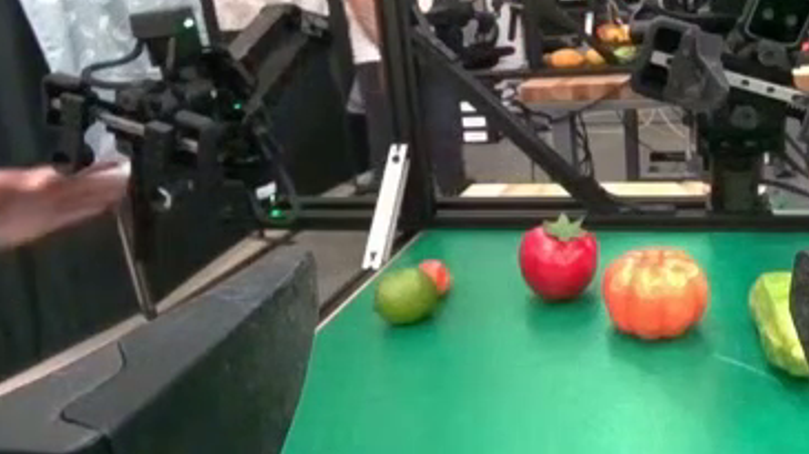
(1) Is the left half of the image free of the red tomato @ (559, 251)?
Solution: yes
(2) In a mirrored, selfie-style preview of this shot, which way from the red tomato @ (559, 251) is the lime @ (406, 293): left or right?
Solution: right
